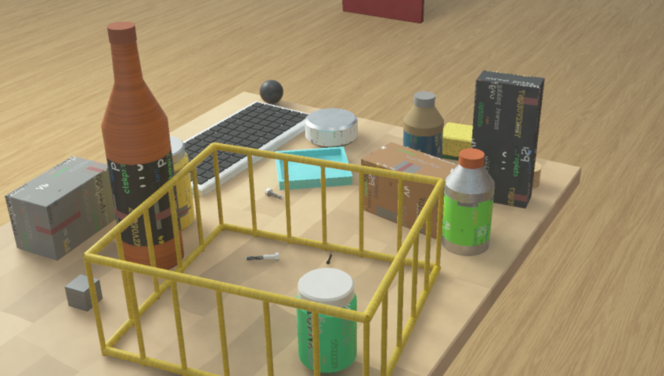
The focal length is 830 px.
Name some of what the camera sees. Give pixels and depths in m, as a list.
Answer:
- tray (312, 173): 1.235 m
- box (61, 207): 1.031 m

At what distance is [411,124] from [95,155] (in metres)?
2.147

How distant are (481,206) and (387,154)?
167 millimetres

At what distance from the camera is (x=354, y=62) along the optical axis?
3910 millimetres

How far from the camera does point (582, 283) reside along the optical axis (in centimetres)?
231.7

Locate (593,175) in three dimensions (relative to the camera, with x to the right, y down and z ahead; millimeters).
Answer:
(904, -42, 2874)

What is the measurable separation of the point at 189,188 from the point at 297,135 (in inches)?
12.11

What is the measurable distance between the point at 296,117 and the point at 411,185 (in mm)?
373

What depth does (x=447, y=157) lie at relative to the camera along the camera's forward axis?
4.181 ft

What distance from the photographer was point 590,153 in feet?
9.937

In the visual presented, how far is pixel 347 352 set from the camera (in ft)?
2.762

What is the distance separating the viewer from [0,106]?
3512 mm

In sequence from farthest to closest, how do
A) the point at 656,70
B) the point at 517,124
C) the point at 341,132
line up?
the point at 656,70 → the point at 341,132 → the point at 517,124

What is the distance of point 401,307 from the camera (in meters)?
0.846

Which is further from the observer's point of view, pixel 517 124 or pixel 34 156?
pixel 34 156

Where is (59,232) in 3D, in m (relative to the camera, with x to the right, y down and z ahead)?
(-0.341, 0.055, 1.036)

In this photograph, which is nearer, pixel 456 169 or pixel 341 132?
pixel 456 169

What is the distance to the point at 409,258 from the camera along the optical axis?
40.84 inches
